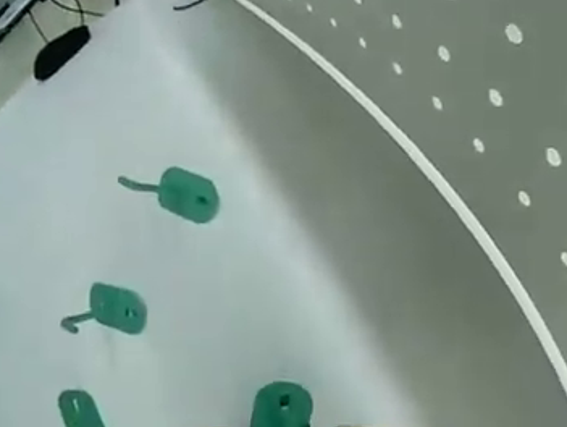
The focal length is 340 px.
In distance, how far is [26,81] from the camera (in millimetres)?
411

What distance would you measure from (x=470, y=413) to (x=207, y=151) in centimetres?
20.0

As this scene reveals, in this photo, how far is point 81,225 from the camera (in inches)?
8.39

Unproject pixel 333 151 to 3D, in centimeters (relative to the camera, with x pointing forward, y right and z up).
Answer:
(18.3, 2.7, 3.4)

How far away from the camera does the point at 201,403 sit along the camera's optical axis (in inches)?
5.51

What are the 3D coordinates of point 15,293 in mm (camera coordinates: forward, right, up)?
(209, -218, -54)

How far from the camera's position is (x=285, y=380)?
0.136 metres

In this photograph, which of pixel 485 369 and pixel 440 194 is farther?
pixel 440 194

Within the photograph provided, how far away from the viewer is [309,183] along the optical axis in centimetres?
17.8

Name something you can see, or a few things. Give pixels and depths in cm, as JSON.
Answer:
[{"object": "mounting plate", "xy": [537, 114], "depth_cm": 7.4}]

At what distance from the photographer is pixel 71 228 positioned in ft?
0.706

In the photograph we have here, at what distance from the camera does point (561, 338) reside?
0.099 meters

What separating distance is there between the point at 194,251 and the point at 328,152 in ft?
0.293

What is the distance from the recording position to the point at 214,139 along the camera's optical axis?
0.210 meters

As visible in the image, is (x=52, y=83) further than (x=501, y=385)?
Yes

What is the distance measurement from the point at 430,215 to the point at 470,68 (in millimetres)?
79

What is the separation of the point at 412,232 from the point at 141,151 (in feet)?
0.607

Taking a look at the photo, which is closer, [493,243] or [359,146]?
[493,243]
